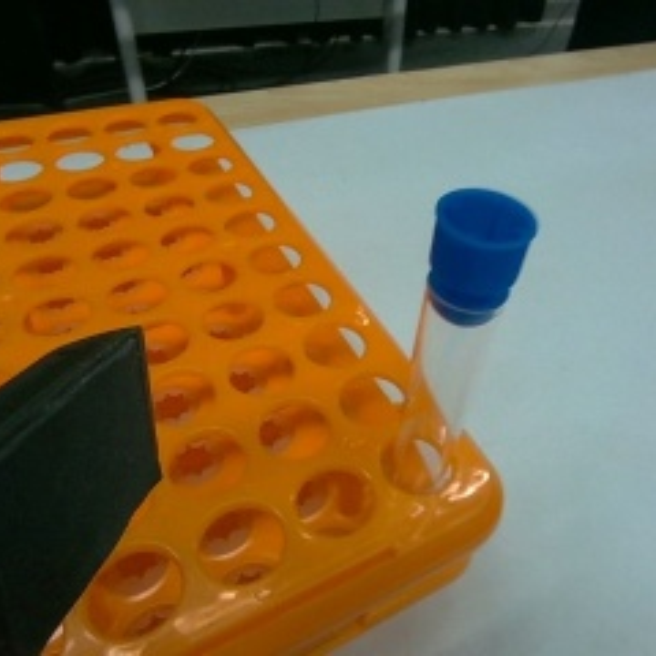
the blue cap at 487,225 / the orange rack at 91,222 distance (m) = 0.170
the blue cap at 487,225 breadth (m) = 0.015
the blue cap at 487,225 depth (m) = 0.097
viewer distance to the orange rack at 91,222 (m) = 0.212
